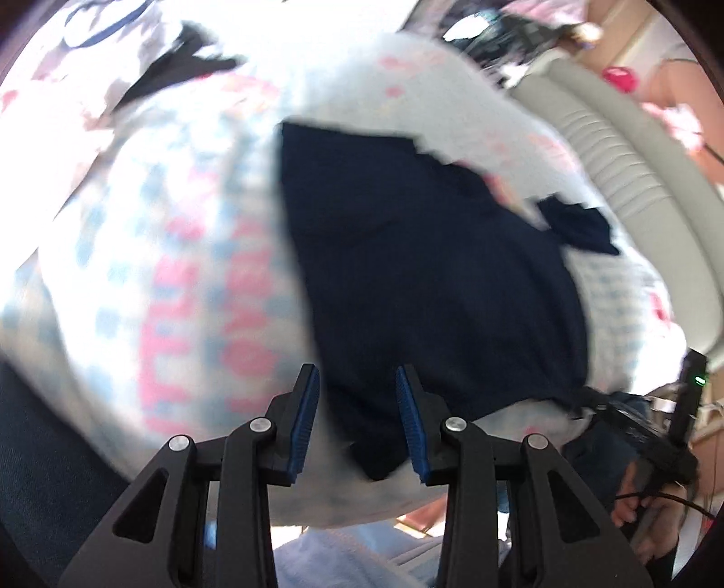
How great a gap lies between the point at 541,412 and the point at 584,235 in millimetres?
372

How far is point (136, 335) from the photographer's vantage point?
0.358 feet

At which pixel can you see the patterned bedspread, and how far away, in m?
(180, 253), 0.139 m

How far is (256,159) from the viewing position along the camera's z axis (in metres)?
0.204

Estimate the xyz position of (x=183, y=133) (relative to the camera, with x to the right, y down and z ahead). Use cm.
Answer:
(-15.9, -15.4, 18.6)

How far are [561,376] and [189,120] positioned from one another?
438 millimetres

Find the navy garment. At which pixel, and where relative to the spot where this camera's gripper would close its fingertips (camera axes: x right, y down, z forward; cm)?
(430, 280), offset (5.2, -4.9, 5.8)

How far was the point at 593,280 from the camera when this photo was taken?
332 millimetres

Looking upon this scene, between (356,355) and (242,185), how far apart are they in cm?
14.7

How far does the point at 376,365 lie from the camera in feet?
0.515

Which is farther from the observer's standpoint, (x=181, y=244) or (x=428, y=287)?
(x=428, y=287)

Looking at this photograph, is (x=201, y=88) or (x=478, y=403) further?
(x=201, y=88)

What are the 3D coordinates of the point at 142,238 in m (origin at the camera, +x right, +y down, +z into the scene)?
(-0.130, -0.038, 0.130)

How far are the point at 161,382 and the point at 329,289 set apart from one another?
110 mm

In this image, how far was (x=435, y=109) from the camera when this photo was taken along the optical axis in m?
0.476

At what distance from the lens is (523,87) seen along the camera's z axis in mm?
917

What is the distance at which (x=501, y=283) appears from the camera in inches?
8.49

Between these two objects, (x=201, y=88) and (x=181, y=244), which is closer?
(x=181, y=244)

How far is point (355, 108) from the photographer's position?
0.331 metres
